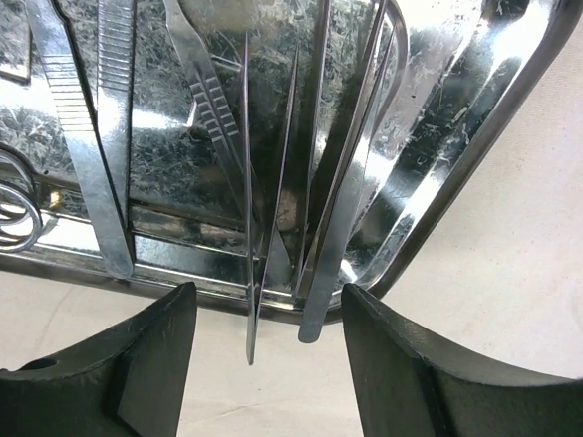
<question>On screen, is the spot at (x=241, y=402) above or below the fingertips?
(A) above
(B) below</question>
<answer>B</answer>
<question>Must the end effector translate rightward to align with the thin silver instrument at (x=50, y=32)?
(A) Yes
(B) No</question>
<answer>B</answer>
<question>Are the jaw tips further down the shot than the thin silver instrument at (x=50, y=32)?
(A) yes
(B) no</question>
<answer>A</answer>
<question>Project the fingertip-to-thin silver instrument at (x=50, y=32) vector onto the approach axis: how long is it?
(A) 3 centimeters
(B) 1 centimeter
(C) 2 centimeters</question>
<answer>A</answer>
